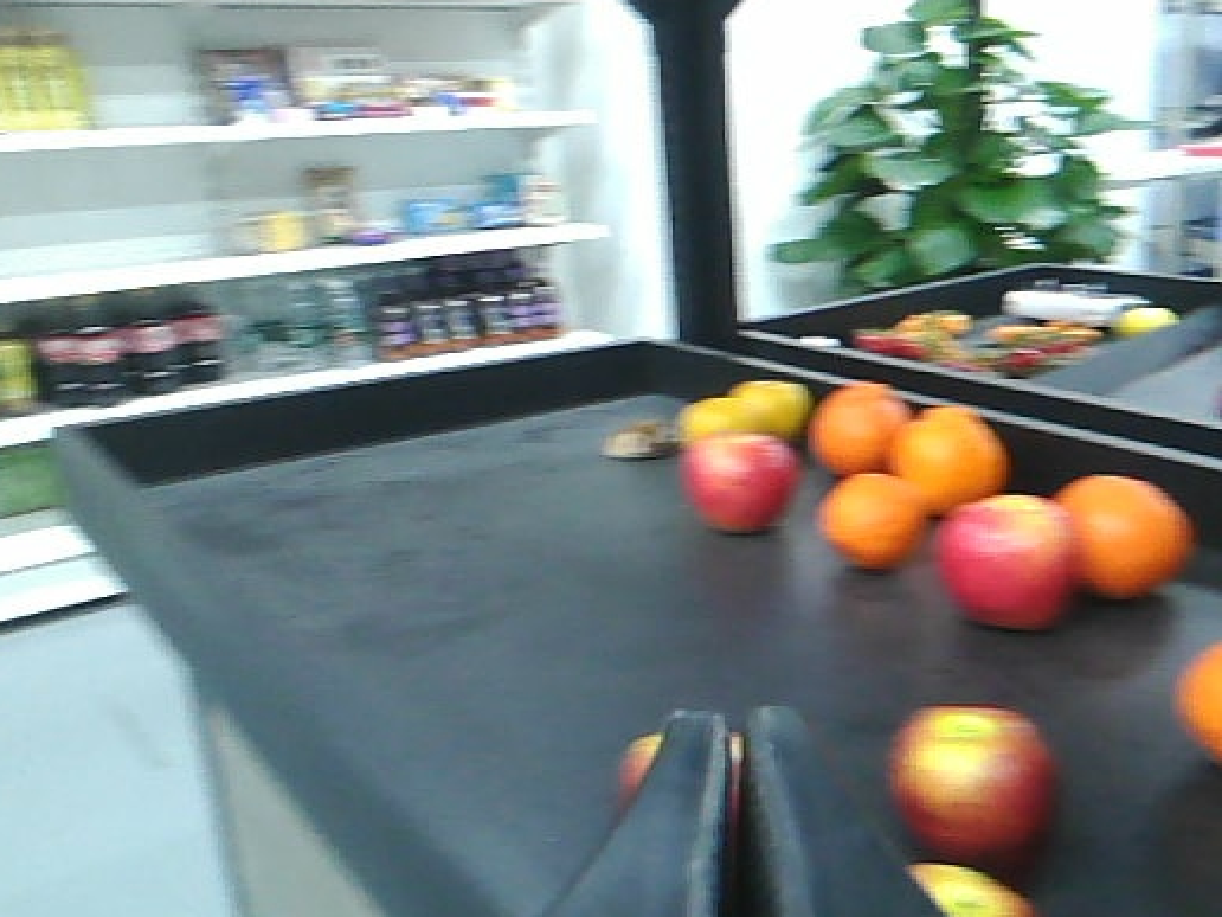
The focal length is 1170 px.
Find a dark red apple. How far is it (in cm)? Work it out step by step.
Position in the image: (972, 766)
Edges: (889, 767), (1054, 800)
Apparent size = √((1054 − 889)² + (800 − 767)²) = 168 px
Physical size ≈ 7.5 cm
Distance from the camera = focal length × physical size / apparent size = 1170 × 7.5 / 168 = 52.2 cm
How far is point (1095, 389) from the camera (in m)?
1.434
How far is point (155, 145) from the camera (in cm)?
278.5
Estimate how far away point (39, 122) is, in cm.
246.4
